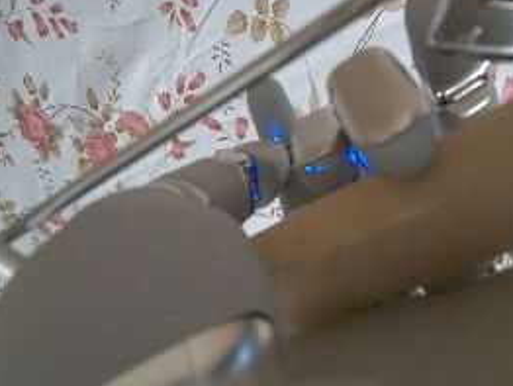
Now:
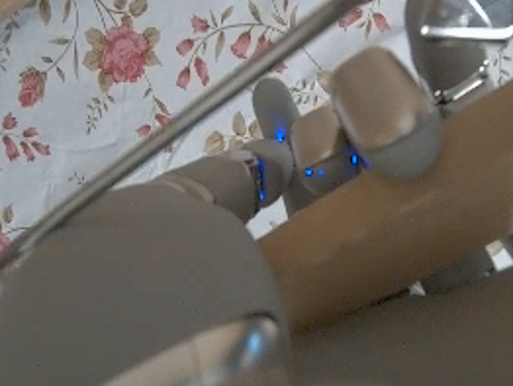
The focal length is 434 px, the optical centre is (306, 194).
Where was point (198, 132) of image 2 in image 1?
[221, 10]
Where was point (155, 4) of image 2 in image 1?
out of view
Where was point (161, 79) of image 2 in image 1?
out of view
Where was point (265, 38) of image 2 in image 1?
out of view
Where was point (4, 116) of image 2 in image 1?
out of view
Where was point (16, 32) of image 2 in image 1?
out of view
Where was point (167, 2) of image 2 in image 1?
out of view
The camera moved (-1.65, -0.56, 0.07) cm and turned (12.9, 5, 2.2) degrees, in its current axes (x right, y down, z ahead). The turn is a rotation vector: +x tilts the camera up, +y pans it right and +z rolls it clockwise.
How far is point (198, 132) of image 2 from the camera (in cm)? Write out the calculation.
In image 1: (221, 10)
Lens distortion: small, but non-square pixels can throw off triangulation
Estimated depth ≈ 44.6 cm
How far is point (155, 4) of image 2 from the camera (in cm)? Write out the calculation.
In image 1: out of view, so can't triangulate
Estimated depth ≈ 44.4 cm
